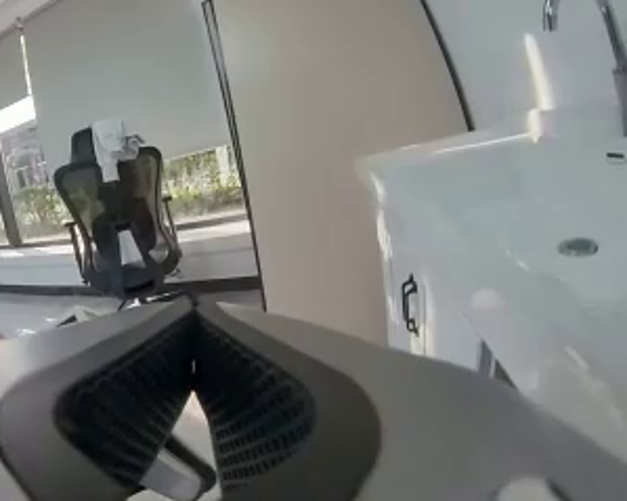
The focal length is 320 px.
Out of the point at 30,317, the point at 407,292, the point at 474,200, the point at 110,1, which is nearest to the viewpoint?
the point at 474,200

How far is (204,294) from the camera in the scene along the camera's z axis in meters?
2.17

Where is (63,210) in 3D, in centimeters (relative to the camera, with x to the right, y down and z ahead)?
(-220.8, -22.5, 227.7)

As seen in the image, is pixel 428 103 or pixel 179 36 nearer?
pixel 428 103

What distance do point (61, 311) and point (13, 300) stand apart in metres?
0.82

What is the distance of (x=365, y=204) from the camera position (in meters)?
1.30

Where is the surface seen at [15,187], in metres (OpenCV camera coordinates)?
(-2.890, -0.421, 2.195)

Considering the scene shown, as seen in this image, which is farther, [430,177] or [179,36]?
[179,36]

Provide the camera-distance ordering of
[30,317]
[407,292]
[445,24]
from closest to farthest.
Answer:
[407,292] < [445,24] < [30,317]

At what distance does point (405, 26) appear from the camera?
1.15 m

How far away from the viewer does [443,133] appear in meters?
1.22

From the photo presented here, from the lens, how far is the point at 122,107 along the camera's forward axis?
1.90 m

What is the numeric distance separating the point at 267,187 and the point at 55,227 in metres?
2.42

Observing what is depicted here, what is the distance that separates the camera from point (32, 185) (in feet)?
7.16

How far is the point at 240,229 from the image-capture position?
6.862 feet

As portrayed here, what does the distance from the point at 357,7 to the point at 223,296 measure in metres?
1.86

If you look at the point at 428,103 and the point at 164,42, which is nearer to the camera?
the point at 428,103

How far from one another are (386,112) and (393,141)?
11.9cm

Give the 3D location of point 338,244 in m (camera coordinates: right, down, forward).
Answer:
(0.100, -0.024, 1.329)

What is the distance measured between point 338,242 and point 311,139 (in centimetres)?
42.6

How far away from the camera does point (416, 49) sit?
1163 mm

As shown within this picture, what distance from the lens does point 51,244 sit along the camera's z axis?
94.71 inches

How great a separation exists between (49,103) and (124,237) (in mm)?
1795
